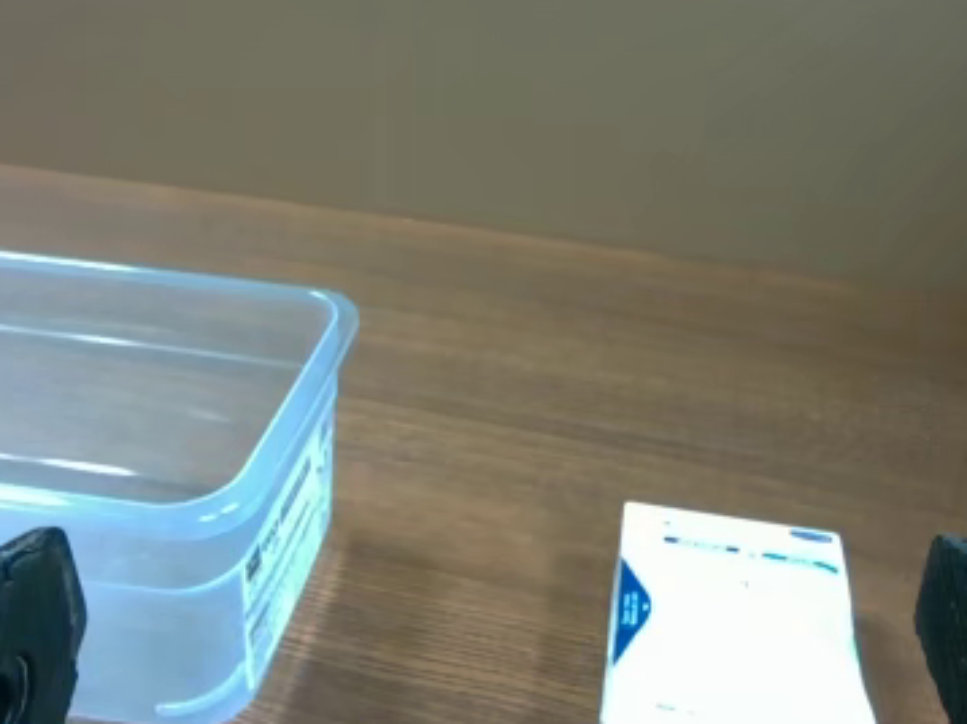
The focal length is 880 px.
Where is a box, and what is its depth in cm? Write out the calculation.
Position in the image: (733, 665)
Edges: (611, 622), (852, 622)
Apparent span = 852 − 611 = 241 px
Physical span ≈ 7.8 cm
Distance = focal length × physical span ÷ apparent span = 880 × 7.8 ÷ 241 = 28.5 cm
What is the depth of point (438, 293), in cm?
55.1
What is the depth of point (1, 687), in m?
0.080
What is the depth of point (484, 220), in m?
0.642
